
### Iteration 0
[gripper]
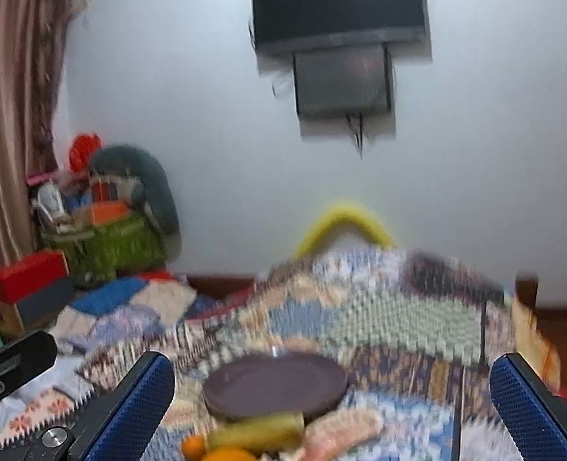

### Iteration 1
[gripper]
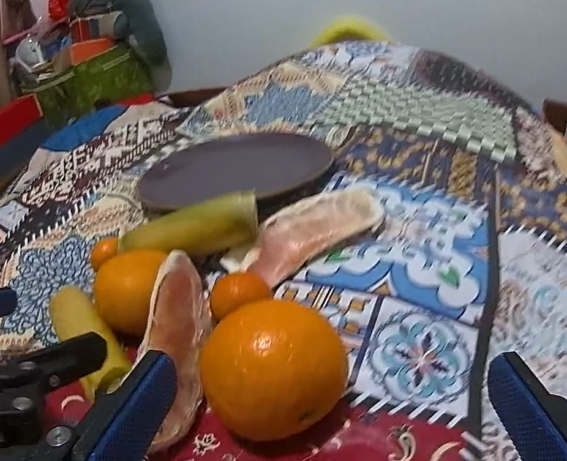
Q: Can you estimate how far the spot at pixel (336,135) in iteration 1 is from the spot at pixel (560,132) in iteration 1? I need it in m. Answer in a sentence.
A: Between the spot at pixel (560,132) in iteration 1 and the spot at pixel (336,135) in iteration 1, the distance is 0.654 meters.
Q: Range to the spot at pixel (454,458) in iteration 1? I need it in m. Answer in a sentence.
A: Along the camera's viewing axis, the spot at pixel (454,458) in iteration 1 is 0.135 meters out.
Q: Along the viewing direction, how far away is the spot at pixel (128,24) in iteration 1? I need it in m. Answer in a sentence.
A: The spot at pixel (128,24) in iteration 1 has a depth from the camera of 1.429 meters.
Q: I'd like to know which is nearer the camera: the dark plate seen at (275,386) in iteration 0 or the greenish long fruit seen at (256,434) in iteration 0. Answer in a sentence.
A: Of the greenish long fruit seen at (256,434) in iteration 0 and the dark plate seen at (275,386) in iteration 0, the one nearer the lens is the greenish long fruit.
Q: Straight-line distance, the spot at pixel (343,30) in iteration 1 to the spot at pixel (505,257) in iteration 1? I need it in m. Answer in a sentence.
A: The distance from the spot at pixel (343,30) in iteration 1 to the spot at pixel (505,257) in iteration 1 is 1.346 meters.
